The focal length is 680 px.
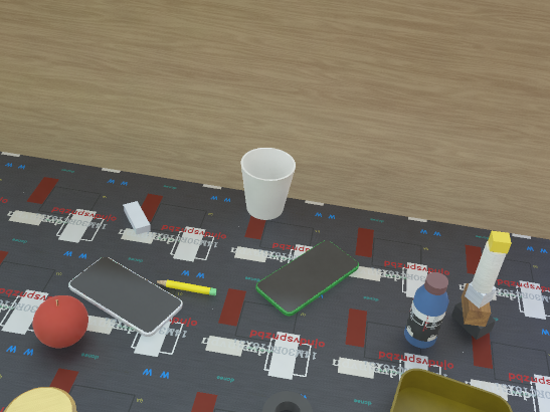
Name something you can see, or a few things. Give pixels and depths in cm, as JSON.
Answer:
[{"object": "bottle", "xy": [427, 312], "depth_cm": 90.6}, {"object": "block", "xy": [137, 217], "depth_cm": 110.2}]

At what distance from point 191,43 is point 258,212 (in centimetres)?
38.2

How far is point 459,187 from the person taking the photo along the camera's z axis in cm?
139.6

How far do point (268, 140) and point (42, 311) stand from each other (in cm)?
64.4

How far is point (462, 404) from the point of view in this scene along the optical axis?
88.4cm

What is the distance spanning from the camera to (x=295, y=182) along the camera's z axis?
146.2 centimetres

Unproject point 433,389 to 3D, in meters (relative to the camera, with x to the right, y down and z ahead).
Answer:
(0.208, 0.240, 0.889)

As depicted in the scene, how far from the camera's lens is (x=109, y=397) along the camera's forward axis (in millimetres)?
868

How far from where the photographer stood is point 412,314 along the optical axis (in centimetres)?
93.2

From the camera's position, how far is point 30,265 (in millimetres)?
1028

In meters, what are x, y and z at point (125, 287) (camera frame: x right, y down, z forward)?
(-0.214, 0.117, 0.995)

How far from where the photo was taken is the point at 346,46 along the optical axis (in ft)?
4.064

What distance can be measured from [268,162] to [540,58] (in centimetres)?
52.3

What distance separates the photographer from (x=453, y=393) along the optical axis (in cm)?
87.9
